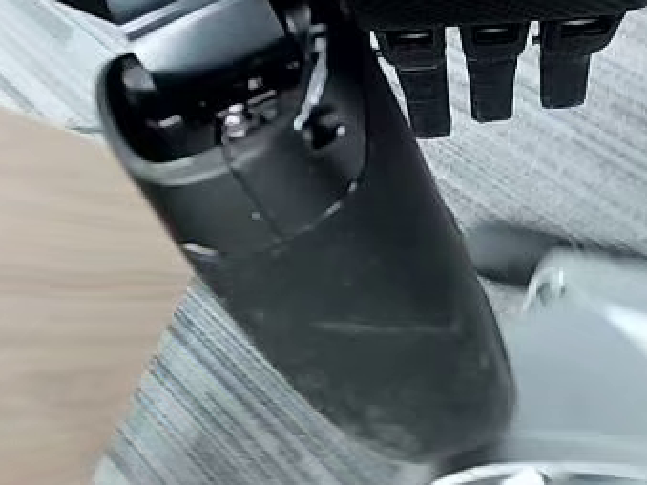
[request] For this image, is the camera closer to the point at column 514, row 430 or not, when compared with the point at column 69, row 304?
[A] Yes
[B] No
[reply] [A]
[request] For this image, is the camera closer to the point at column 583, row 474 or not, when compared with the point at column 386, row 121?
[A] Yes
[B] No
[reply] [B]
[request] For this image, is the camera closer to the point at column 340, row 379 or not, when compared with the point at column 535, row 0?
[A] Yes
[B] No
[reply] [B]
